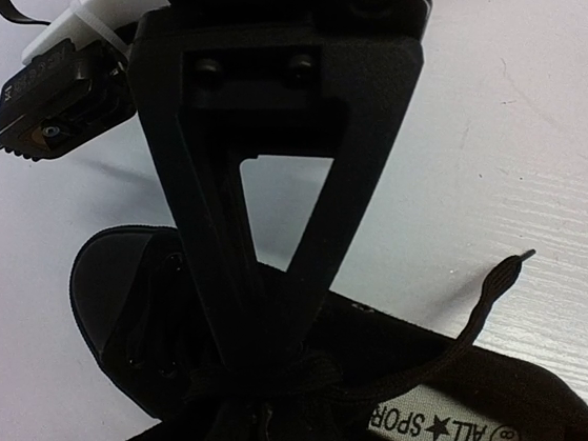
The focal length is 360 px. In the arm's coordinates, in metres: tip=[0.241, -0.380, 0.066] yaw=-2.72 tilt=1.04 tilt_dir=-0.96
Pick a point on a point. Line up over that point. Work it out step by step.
Point: pixel (263, 363)
Going straight down, the gripper lands at: (264, 364)
Offset right in the image ≈ 0.005 m
Offset up in the image ≈ -0.001 m
Image right, in the arm's axes = (cos(yaw), sin(yaw)) = (cos(-2.72), sin(-2.72)) = (-0.912, -0.409)
Image up, in the arm's axes = (-sin(yaw), cos(yaw)) = (0.409, -0.912)
Move = offset right * image right + offset up * image up = 0.005 * (-0.912, -0.409) + (-0.001) * (0.409, -0.912) = (-0.005, -0.001) m
Target = tip + move = (0.241, -0.380) + (-0.005, -0.001) = (0.236, -0.381) m
Length of the move = sqrt((-0.005)^2 + (-0.001)^2) = 0.005 m
Lined up before moving (within 0.02 m)? 0.005 < 0.02, so yes
